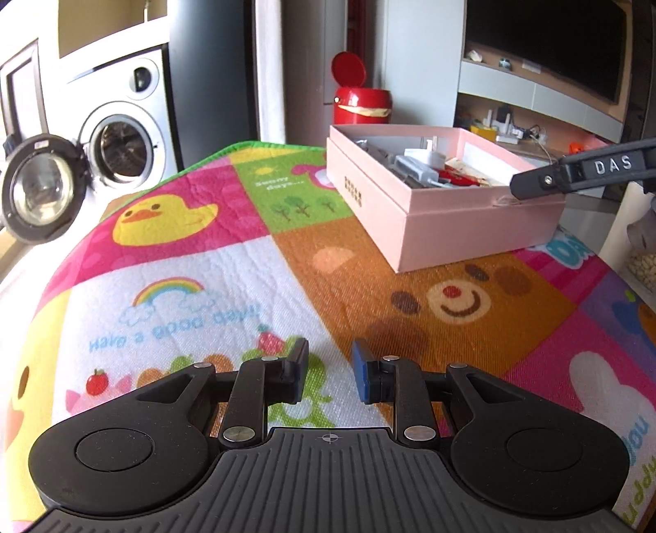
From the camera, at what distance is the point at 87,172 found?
1075mm

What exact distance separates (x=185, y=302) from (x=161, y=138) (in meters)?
1.203

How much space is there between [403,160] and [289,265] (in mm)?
166

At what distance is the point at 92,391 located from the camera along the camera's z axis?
5.24 inches

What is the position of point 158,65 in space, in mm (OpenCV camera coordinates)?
(-665, -799, 858)

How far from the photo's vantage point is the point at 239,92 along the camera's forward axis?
3.309 ft

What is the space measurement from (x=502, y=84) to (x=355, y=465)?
204.7cm

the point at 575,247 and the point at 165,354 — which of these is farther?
the point at 575,247

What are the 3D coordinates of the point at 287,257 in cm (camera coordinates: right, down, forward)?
(-3.3, -1.0, 24.4)

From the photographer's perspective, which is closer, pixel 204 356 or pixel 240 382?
pixel 240 382

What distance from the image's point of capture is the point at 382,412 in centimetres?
14.3

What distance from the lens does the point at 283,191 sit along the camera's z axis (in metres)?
0.339

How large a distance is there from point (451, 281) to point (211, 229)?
220 millimetres

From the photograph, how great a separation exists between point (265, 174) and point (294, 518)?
0.386 m

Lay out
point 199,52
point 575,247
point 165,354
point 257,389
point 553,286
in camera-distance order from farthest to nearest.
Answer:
1. point 199,52
2. point 575,247
3. point 553,286
4. point 165,354
5. point 257,389

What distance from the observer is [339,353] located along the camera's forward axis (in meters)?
0.174

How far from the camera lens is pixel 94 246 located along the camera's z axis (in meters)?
0.248

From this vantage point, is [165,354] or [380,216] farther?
[380,216]

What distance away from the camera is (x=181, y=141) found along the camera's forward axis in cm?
110.1

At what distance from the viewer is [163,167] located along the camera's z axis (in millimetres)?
1150

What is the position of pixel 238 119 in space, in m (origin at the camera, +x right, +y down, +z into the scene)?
(-0.357, -0.599, 1.079)

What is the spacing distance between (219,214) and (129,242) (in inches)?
3.87

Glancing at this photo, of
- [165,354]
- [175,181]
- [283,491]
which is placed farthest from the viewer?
[175,181]
